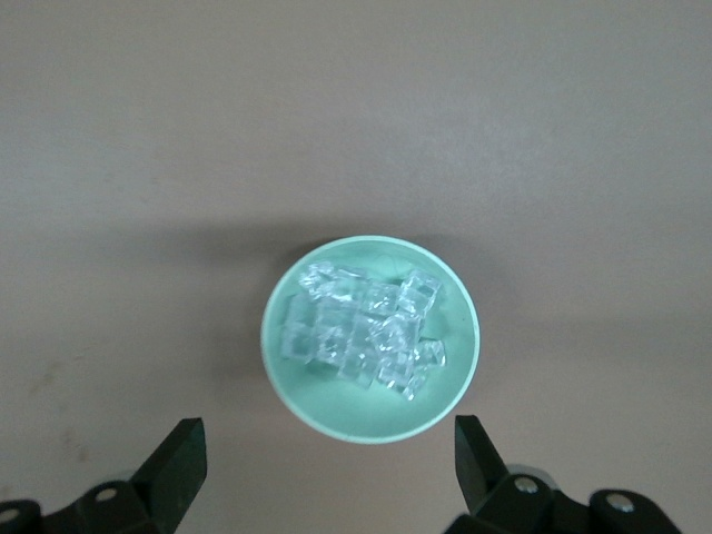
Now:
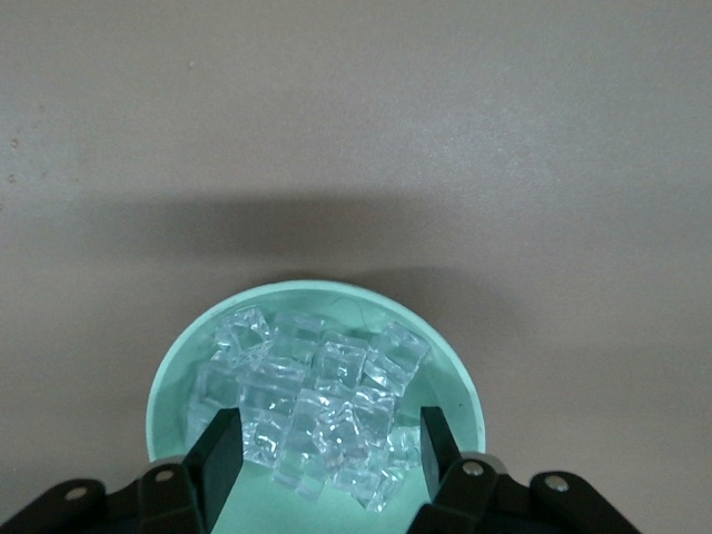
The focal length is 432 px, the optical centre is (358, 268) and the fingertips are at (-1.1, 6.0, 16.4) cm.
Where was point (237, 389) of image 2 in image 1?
[315, 314]
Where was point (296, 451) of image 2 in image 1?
[355, 353]
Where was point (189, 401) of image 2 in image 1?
[286, 322]
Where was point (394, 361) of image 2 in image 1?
[419, 294]
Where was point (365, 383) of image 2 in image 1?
[400, 309]
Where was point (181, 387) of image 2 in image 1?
[281, 313]
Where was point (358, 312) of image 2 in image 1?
[393, 265]
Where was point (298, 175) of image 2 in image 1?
[349, 174]
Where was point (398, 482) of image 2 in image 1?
[422, 380]
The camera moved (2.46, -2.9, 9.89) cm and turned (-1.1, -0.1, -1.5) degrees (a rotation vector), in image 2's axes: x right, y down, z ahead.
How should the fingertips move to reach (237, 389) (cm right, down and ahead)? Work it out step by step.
Match in image 1: (315, 314)
Lens distortion: small
Corrected for the turn = (315, 314) rotated by (1.1, 0.1, 1.5) degrees = (315, 304)
Parallax in y = 304 - 389 = -85 px
Pixels from centre = 304 - 268 = 36 px
Depth = (focal length * move down - pixels from centre * move ahead) / parallax = (432 * (-2.9) - 36 * 9.89) / (-85) = (-1252.8 - 356.04) / (-85) = -1608.84 / (-85) = 18.9 cm
Right of the camera = (x - centre x) * depth / focal length = (237 - 358) * 18.9 / 432 = -5.3 cm
Down from the camera = (y - centre y) * depth / focal length = (389 - 268) * 18.9 / 432 = 5.3 cm
Offset = (right, down, depth) - fingertips = (-5.3, 5.3, 18.9) - (-1.1, 6.0, 16.4) = (-4.2, -0.7, 2.5) cm
Between the fingers? no
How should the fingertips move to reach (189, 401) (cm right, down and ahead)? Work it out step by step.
Match in image 1: (286, 322)
Lens distortion: small
Corrected for the turn = (286, 322) rotated by (1.1, 0.1, 1.5) degrees = (286, 312)
Parallax in x = 286 - 189 = 97 px
Pixels from centre = 286 - 358 = -72 px
Depth = (focal length * move right - pixels from centre * move ahead) / parallax = (432 * 2.46 - (-72) * 9.89) / 97 = (1062.72 - (-712.08)) / 97 = 1774.8 / 97 = 18.3 cm
Right of the camera = (x - centre x) * depth / focal length = (189 - 358) * 18.3 / 432 = -7.2 cm
Down from the camera = (y - centre y) * depth / focal length = (401 - 268) * 18.3 / 432 = 5.6 cm
Offset = (right, down, depth) - fingertips = (-7.2, 5.6, 18.3) - (-1.1, 6.0, 16.4) = (-6.1, -0.4, 1.9) cm
Between the fingers? no
